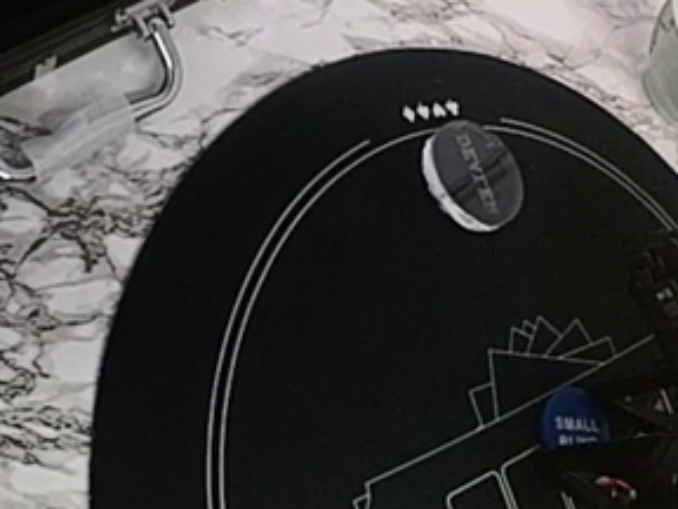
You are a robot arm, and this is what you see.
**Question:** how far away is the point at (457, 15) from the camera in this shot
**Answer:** 47 cm.

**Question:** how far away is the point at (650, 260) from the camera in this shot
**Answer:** 29 cm.

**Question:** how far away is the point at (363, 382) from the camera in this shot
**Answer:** 34 cm.

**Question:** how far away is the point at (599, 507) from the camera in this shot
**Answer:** 35 cm.

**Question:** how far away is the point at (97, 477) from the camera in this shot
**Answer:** 27 cm.

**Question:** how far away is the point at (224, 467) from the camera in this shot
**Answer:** 30 cm.

